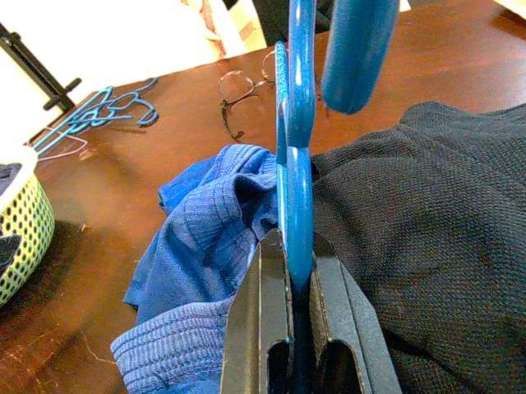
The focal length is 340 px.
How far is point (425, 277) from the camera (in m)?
0.096
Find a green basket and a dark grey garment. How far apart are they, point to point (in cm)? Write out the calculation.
Green basket: at (26, 213), depth ≈ 37.4 cm
Dark grey garment: at (421, 201), depth ≈ 10.8 cm
Difference in the image plane ≈ 31.2 cm
Depth difference = 37.4 - 10.8 = 26.6 cm
Total distance = sqrt(difference in the image plane^2 + depth difference^2) = sqrt(31.2^2 + 26.6^2) = 41.0 cm
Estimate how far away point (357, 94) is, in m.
0.078
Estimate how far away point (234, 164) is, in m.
0.283
